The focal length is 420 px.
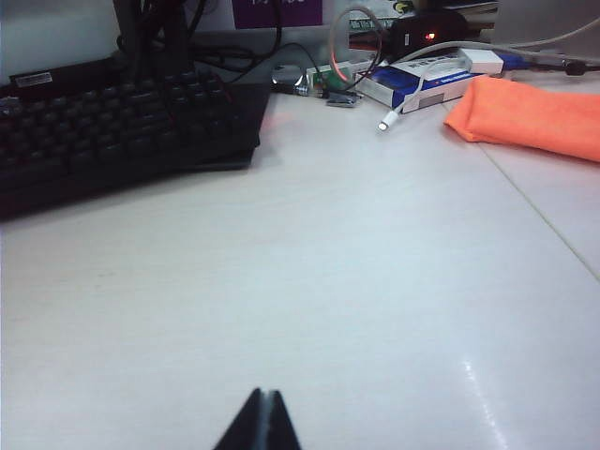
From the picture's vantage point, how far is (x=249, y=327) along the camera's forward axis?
0.261m

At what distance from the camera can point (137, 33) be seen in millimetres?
453

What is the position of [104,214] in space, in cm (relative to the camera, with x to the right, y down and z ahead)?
(-17.1, -1.0, 36.0)

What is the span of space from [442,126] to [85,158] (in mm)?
360

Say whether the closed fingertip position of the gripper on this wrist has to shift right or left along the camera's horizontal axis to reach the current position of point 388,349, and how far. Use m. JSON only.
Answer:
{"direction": "right", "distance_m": 0.055}

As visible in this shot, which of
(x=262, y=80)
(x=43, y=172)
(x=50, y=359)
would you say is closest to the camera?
(x=50, y=359)

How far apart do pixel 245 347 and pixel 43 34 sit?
0.501 metres

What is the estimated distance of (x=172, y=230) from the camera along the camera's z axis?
34.0 cm

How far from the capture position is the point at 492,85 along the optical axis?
1.589ft

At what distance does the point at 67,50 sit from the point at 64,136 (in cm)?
22.9

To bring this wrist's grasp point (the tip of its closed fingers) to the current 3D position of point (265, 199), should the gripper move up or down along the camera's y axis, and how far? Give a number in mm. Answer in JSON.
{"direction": "up", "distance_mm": 62}

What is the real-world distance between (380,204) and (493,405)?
0.597ft

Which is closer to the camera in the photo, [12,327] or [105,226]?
[12,327]

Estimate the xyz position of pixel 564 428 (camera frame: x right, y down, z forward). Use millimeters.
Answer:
(124, 98, 205)

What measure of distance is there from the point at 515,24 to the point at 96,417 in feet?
2.106

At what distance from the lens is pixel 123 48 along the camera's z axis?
0.496 m

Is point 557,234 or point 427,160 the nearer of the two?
point 557,234

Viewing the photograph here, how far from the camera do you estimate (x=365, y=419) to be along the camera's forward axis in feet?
0.699

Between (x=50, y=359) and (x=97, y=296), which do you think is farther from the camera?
(x=97, y=296)

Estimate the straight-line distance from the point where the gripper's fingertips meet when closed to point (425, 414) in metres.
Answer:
0.148

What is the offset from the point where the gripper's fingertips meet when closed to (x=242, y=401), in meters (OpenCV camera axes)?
(-0.025, 0.054, 0.128)

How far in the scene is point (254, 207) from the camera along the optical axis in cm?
36.2

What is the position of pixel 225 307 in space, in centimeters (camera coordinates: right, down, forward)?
(-5.3, 5.2, 27.5)

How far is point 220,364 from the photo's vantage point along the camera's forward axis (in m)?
0.241

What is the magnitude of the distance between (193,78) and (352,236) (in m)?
0.263

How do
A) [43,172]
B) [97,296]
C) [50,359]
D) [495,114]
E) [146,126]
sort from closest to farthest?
[50,359], [97,296], [43,172], [146,126], [495,114]

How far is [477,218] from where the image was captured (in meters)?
0.339
